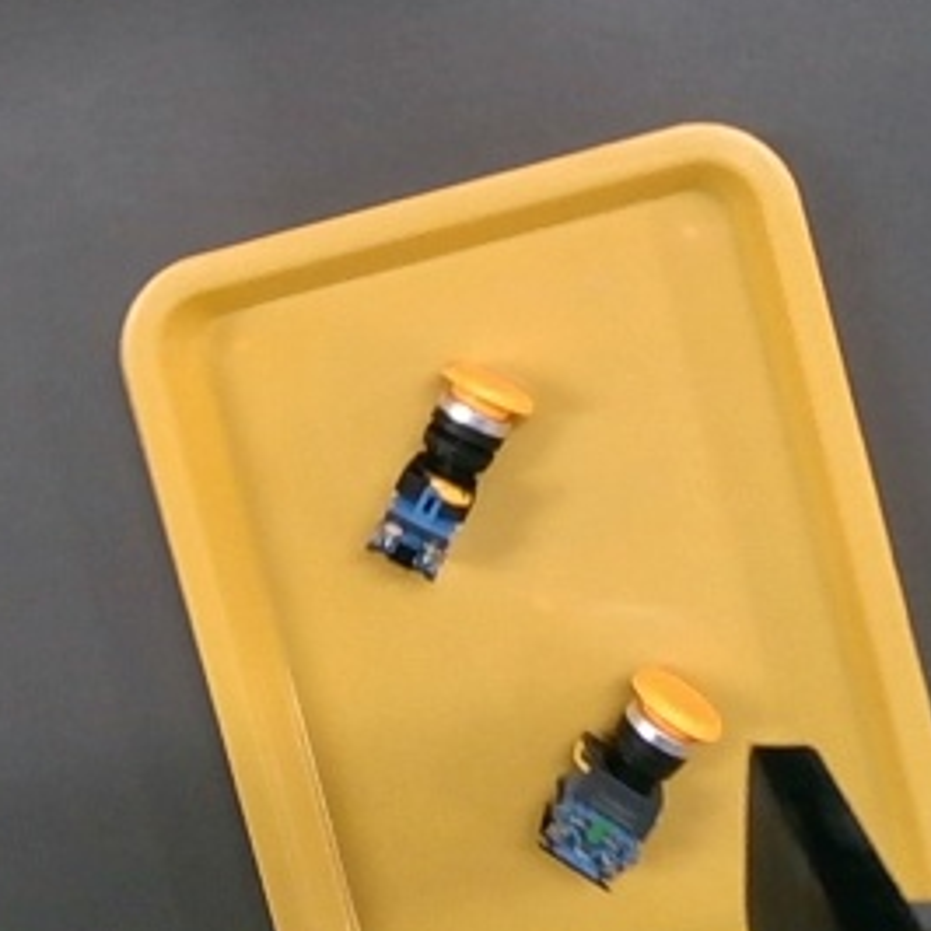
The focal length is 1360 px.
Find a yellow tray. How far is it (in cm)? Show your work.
Position in the image: (677, 512)
Edges: (213, 705), (879, 526)
Size in the image = sqrt((879 - 213)^2 + (705 - 526)^2) = 690 px
Real size: about 26.3 cm
Distance = focal length * real size / size in the image = 1360 * 26.3 / 690 = 51.8 cm
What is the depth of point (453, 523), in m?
0.508
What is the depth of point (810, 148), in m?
0.524
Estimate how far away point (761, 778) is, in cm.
14.1
